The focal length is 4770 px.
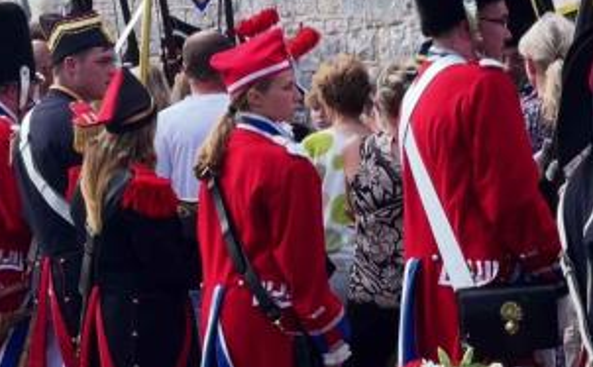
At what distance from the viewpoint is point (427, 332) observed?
1419cm

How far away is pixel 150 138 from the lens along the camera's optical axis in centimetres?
1530

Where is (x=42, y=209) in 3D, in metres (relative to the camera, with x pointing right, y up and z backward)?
(-0.87, -0.09, -16.33)

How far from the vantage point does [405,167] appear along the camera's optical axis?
1410 centimetres

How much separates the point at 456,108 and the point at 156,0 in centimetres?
1300

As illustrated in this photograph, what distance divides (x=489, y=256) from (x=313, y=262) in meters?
1.14

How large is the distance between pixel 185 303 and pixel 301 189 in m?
1.39

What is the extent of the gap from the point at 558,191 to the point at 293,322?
1.06 meters

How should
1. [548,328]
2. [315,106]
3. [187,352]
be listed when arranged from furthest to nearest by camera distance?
[315,106]
[187,352]
[548,328]

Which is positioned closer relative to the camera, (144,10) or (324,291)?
(324,291)

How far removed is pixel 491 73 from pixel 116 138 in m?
1.96

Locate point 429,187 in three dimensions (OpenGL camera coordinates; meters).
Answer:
(0.38, -0.01, -13.78)

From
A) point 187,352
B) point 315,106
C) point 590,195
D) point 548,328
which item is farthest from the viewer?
point 315,106

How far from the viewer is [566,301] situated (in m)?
14.0

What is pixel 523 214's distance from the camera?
13498mm

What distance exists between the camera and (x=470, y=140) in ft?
44.4

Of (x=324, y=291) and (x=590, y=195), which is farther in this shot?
(x=324, y=291)

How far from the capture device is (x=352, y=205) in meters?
16.1

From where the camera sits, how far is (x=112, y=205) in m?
15.1

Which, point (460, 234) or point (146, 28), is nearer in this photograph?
point (460, 234)

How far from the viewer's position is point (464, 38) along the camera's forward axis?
1402 centimetres

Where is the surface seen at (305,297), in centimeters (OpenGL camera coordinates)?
(3, -35, -1461)

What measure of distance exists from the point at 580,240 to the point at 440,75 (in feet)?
8.55
